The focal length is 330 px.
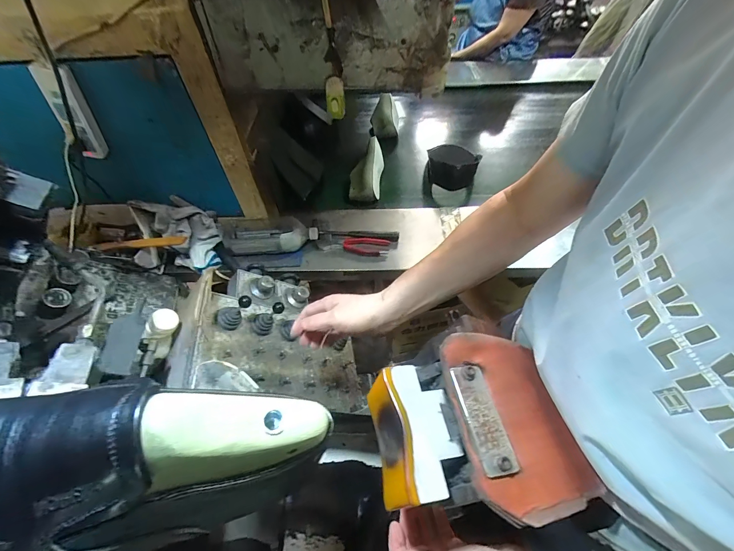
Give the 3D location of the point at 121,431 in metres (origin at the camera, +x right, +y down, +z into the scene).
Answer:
(-0.125, 0.079, 0.166)

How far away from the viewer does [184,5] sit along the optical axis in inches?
18.84

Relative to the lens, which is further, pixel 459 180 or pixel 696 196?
pixel 459 180

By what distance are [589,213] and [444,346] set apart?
0.564ft

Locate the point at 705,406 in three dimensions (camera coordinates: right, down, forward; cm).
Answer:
(18.8, 7.3, 18.2)

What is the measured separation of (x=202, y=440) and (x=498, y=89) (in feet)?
5.69

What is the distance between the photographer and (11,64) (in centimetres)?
58.9

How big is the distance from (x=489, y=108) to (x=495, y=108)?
24mm

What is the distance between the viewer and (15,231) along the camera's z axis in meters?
0.32

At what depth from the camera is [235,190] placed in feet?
2.61

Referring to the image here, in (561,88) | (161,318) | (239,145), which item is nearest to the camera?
(161,318)

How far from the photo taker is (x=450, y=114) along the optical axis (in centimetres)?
140.2

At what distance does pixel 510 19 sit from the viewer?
1632 mm

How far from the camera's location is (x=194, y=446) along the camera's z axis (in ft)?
0.58

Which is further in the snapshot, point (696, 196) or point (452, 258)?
point (452, 258)

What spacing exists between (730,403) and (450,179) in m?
0.93

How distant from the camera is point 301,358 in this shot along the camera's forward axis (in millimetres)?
653

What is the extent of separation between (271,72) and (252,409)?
1.945 feet

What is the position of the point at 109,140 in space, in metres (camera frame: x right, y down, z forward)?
(-0.527, -0.277, 0.671)

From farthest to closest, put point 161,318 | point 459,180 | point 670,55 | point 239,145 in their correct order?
point 459,180 > point 239,145 > point 161,318 > point 670,55

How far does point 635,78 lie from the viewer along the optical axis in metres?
0.24

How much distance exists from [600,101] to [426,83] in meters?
0.39

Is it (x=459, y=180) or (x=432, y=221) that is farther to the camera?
(x=459, y=180)
